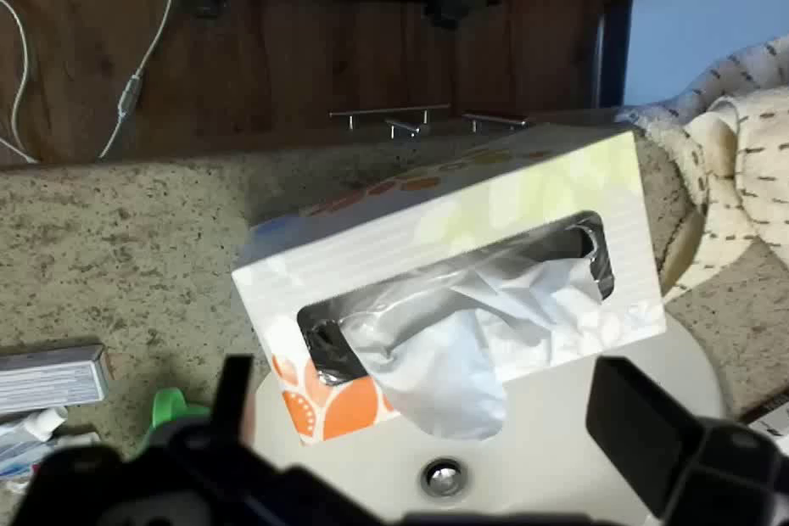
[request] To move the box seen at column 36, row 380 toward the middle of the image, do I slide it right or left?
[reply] Right
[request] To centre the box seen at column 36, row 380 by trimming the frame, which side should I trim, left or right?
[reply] Right
